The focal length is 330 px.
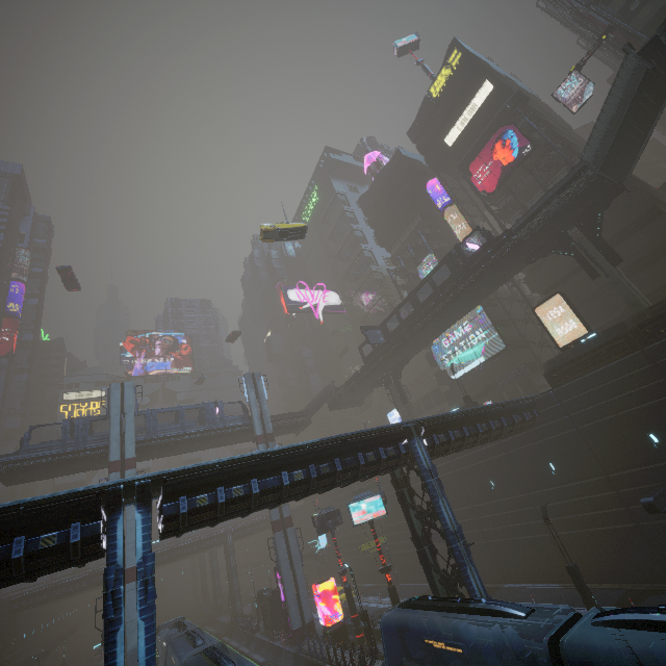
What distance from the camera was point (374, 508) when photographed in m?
23.5

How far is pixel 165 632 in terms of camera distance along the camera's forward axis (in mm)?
32250

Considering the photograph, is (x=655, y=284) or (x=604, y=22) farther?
(x=604, y=22)

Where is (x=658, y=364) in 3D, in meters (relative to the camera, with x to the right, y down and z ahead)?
(18.97, 1.85, 19.42)

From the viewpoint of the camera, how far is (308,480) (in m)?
15.0

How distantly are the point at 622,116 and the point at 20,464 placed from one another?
5337 centimetres

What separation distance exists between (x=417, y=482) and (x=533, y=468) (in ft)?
43.4

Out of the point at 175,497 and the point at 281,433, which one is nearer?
the point at 175,497

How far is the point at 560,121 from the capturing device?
145 feet

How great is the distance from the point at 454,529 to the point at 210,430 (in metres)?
28.9

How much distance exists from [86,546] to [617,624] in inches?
584

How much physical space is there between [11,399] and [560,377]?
109m

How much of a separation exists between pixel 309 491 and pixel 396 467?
5.34m

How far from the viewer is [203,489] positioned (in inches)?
508

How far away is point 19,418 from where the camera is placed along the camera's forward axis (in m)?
79.2

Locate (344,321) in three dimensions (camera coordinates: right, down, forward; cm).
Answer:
(269, -269, 7488)

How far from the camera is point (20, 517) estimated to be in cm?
1005

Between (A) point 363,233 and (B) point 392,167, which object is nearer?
(B) point 392,167

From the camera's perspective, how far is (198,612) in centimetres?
6969

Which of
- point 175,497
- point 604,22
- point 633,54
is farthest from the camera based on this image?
point 604,22

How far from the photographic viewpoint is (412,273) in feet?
167

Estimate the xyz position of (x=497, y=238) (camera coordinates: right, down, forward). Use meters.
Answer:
(14.09, -8.04, 28.44)

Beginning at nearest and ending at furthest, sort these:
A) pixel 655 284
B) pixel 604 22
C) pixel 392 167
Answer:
pixel 655 284 → pixel 604 22 → pixel 392 167
